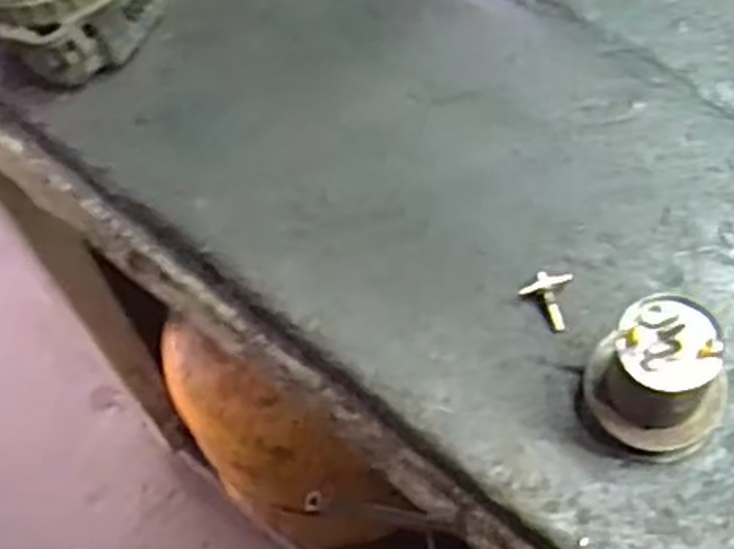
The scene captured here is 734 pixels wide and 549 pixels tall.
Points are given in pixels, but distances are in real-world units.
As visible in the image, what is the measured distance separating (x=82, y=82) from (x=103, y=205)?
0.271ft

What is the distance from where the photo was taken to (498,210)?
0.616 m

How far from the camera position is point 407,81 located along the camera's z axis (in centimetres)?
67.0

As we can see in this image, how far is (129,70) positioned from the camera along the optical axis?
69.1 cm

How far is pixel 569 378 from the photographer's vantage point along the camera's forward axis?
1.816 feet

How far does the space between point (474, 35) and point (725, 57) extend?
0.166 meters

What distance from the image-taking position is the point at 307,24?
701 mm

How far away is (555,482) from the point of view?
0.523 metres

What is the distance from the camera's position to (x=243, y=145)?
0.660m

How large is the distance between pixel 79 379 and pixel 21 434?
0.354 ft

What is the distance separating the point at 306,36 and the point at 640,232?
268mm

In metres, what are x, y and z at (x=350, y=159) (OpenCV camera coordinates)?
(-0.009, -0.073, 0.648)

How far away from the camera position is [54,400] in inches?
58.42

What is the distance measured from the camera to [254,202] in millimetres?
632

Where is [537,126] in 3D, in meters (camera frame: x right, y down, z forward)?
(0.110, -0.095, 0.639)

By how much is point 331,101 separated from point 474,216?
0.131 m

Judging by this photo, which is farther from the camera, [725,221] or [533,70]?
[533,70]

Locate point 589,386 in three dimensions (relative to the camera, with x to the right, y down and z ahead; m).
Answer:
(0.119, 0.060, 0.528)

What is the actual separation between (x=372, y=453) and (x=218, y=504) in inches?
34.06
